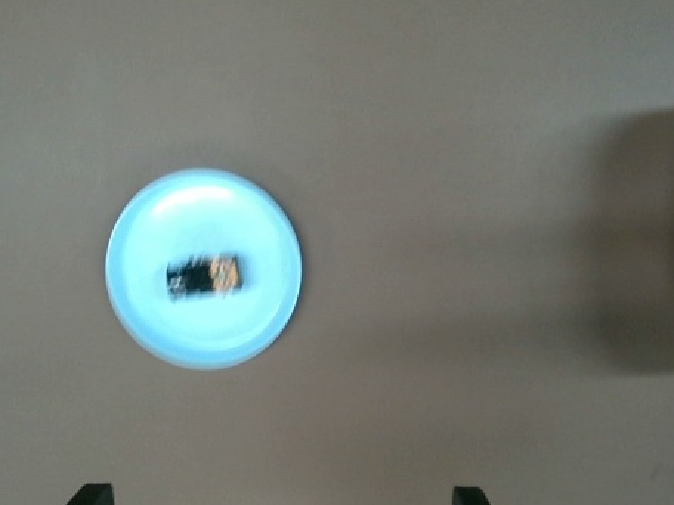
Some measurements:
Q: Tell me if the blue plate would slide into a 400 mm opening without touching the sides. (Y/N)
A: Y
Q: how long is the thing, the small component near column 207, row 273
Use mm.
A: 70 mm
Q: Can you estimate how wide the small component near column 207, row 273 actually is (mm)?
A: 34 mm
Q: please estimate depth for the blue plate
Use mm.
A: 541 mm
